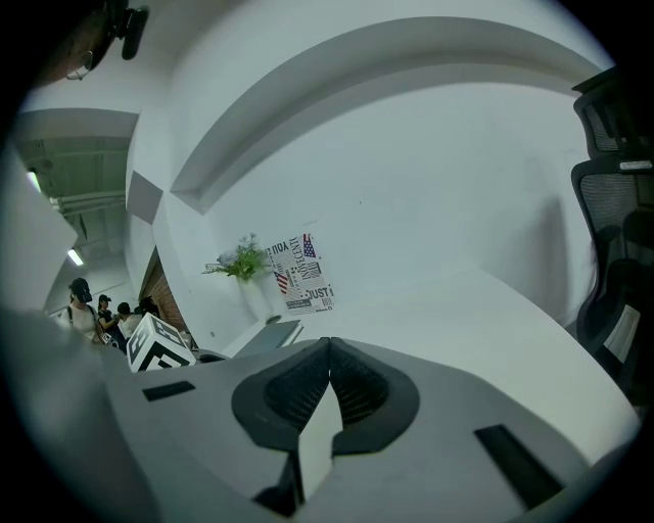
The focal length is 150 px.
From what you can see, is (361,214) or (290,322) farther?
(290,322)

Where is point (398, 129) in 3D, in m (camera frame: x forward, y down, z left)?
(0.336, -0.376, -0.195)

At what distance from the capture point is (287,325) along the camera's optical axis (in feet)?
1.50

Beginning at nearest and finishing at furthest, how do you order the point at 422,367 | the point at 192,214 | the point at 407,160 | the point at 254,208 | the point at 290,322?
the point at 422,367, the point at 407,160, the point at 290,322, the point at 254,208, the point at 192,214

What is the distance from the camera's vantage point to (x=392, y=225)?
414 millimetres

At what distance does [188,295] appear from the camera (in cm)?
56.2

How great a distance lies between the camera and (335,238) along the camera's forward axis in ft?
1.57

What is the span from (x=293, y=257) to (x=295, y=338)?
238 millimetres

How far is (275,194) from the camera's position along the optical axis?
509 mm

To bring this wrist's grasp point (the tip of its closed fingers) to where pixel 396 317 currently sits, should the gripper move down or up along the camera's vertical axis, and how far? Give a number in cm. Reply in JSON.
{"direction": "down", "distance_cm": 7.3}

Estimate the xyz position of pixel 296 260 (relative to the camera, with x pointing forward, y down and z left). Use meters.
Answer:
(0.476, -0.003, 0.101)

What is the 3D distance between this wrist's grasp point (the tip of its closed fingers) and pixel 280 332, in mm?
376

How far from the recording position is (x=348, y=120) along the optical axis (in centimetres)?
36.9

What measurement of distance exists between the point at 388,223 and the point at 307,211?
0.845 feet

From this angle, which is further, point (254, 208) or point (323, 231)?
point (254, 208)

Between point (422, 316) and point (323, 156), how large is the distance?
0.51 meters

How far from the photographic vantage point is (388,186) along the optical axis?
1.280 feet

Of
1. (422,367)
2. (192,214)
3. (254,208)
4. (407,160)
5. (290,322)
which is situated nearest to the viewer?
(422,367)

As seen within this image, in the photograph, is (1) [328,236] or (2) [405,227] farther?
(1) [328,236]

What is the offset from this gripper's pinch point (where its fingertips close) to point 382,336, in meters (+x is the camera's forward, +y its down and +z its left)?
(0.177, 0.097, -0.114)

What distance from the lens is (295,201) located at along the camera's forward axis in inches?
19.36

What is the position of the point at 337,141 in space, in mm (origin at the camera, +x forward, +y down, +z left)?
(399, -366, -26)

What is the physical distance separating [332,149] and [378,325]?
0.50 metres

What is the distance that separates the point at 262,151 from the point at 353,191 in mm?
389

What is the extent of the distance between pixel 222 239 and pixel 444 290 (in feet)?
2.93

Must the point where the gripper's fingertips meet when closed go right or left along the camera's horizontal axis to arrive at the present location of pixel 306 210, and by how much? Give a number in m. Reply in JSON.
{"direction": "left", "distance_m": 0.069}

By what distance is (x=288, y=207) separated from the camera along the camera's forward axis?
50.5cm
